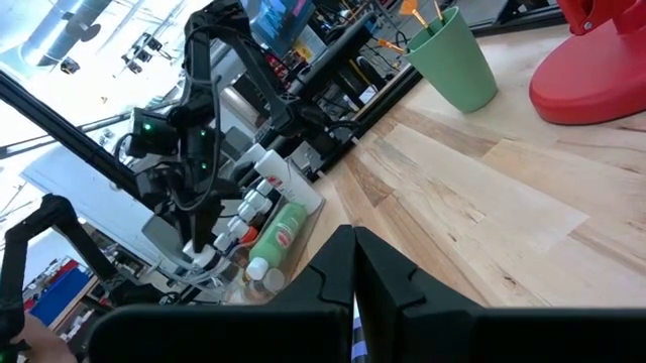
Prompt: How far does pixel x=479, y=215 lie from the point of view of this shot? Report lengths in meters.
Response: 0.318 m.

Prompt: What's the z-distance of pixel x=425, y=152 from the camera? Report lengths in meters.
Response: 0.479 m.

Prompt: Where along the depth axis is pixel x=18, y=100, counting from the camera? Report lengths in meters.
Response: It's roughly 0.681 m from the lens.

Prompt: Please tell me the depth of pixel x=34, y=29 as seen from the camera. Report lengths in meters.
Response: 3.509 m from the camera.

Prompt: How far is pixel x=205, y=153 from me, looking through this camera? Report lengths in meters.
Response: That's 0.535 m.

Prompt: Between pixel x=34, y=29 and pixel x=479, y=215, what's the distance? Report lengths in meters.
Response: Roughly 4.864 m in a straight line.

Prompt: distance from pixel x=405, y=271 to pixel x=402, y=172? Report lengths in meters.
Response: Estimated: 0.430 m.

